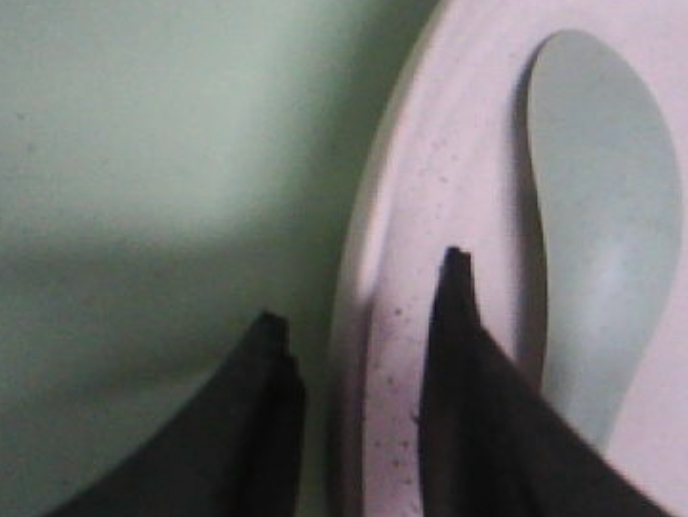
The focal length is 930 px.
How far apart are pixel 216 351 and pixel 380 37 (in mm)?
61

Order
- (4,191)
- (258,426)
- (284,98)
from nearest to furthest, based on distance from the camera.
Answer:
(258,426), (4,191), (284,98)

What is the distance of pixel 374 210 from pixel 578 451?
5.3cm

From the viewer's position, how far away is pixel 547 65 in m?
0.165

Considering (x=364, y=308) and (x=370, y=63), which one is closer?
(x=364, y=308)

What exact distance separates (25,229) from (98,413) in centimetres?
2.7

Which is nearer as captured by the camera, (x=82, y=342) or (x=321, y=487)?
(x=82, y=342)

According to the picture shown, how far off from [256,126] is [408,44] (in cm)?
3.5

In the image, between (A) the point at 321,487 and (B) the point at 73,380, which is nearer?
(B) the point at 73,380

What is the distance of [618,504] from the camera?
0.081 metres

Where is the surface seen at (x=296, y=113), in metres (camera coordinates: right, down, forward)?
(-0.008, -0.023, 0.150)

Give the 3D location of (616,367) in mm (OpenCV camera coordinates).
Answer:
(50, 20, 172)

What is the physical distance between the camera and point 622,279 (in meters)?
0.168

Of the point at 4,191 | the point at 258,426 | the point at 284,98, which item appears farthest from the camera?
the point at 284,98

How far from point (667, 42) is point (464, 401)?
0.113 meters

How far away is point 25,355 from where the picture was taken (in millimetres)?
127

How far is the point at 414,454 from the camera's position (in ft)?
0.510

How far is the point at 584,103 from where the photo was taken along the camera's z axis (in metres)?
0.165

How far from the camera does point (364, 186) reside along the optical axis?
0.141 metres

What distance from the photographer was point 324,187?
15.3 centimetres

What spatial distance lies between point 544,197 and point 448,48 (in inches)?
1.24

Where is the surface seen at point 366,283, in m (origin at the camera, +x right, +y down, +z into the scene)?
(0.003, 0.003, 0.131)

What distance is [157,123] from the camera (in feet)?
0.450
